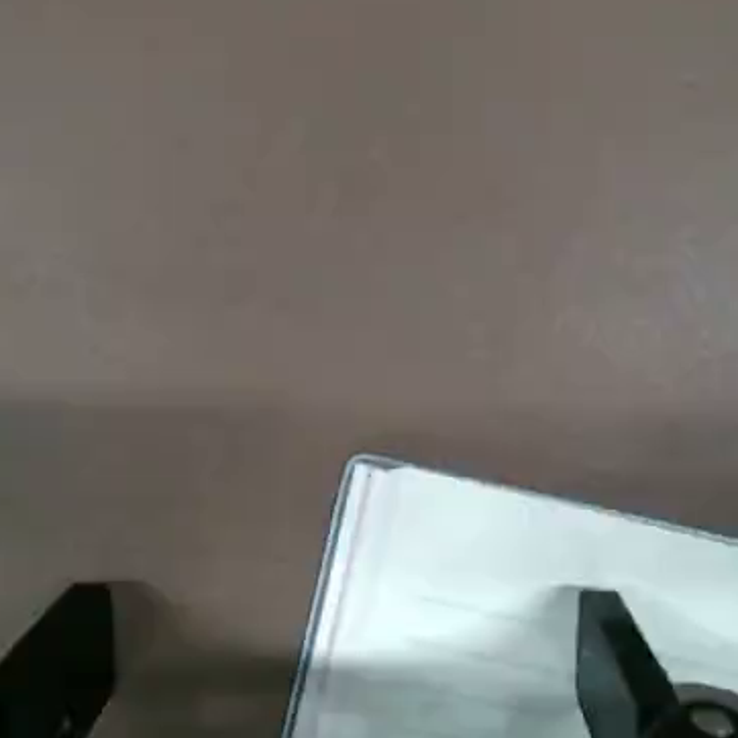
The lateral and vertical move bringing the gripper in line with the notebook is 16 mm right and 13 mm down.
